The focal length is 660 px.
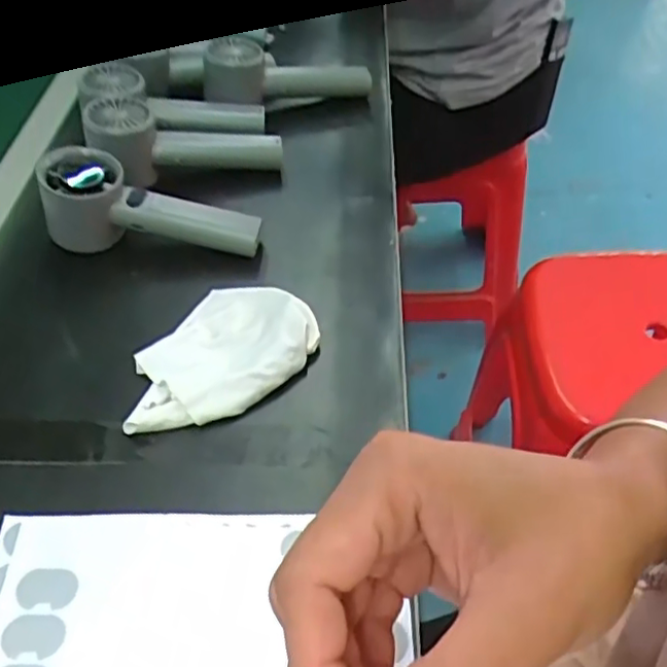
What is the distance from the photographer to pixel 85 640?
31.2cm

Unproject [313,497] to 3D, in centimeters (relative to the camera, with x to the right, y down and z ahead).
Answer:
(-1.1, 9.2, 37.0)

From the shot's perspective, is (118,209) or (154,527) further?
(118,209)

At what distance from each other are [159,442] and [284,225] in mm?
236

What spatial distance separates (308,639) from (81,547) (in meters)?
0.230

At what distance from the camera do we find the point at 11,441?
393mm

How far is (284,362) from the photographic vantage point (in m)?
0.413

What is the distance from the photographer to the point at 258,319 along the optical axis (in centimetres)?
43.8

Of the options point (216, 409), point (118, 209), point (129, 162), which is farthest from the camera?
point (129, 162)

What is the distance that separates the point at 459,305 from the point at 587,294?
1.442ft

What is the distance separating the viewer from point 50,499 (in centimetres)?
36.3

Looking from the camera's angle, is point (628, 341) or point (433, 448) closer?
point (433, 448)

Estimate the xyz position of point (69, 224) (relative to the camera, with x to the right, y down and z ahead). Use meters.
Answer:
(-0.195, -0.080, 0.487)

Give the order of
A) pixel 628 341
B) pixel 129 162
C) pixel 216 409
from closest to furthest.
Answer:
pixel 216 409 < pixel 129 162 < pixel 628 341

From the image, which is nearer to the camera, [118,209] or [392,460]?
[392,460]

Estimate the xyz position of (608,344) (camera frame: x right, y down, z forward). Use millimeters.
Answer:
(436, 17, 1045)

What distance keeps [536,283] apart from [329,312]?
53.9 centimetres

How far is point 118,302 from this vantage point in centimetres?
48.8

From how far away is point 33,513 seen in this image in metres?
0.358

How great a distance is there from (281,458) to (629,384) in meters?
0.901

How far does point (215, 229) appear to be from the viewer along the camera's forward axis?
500 mm

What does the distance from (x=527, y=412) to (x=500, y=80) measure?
546 millimetres

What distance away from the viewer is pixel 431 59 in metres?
1.066
